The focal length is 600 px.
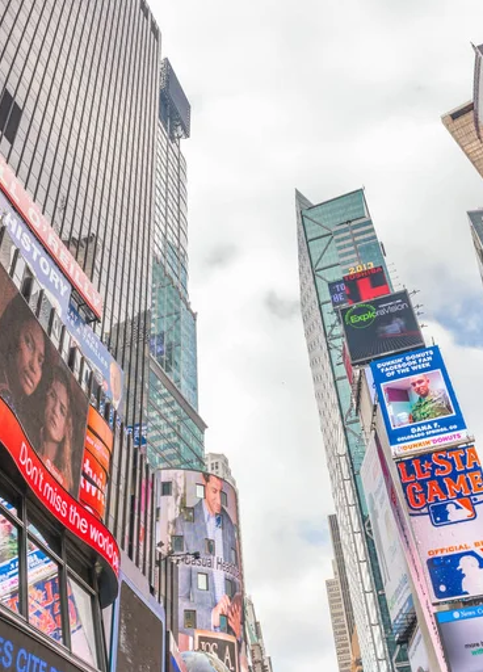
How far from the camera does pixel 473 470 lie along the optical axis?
5171 centimetres

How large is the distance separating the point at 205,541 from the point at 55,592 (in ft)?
138

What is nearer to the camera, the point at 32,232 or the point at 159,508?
the point at 32,232

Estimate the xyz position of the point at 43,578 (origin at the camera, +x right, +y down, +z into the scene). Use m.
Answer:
(-3.93, 4.80, 12.02)

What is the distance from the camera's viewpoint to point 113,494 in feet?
98.9

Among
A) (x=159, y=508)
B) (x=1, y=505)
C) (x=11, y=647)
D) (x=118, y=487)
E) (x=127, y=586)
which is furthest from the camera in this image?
(x=159, y=508)

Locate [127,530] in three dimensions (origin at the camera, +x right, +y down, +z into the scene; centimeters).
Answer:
(-610, 1044, 3239)

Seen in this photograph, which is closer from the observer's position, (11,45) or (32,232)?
(32,232)

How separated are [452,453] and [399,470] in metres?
4.84

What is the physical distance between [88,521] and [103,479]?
549 centimetres

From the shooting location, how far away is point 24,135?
194 feet

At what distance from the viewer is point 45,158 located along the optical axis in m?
62.7

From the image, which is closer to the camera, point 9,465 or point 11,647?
point 11,647

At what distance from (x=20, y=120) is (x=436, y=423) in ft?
164

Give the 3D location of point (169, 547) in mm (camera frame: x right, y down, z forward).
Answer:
(-6045, 17871, 51040)

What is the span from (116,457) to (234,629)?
86.8ft

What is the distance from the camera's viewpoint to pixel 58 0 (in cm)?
7599

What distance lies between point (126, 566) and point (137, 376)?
176ft

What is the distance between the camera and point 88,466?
62.1 ft

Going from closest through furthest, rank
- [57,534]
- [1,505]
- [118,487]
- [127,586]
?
[1,505] < [57,534] < [127,586] < [118,487]

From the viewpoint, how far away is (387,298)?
7779 centimetres

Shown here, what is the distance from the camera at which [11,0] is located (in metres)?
63.1

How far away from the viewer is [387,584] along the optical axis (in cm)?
5650
